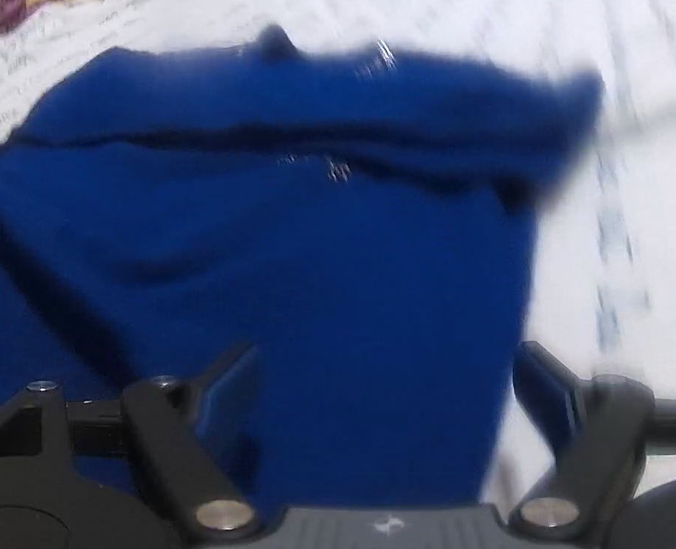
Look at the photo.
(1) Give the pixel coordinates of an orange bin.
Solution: I can't tell, because I don't see any orange bin.
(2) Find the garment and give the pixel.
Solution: (285, 244)
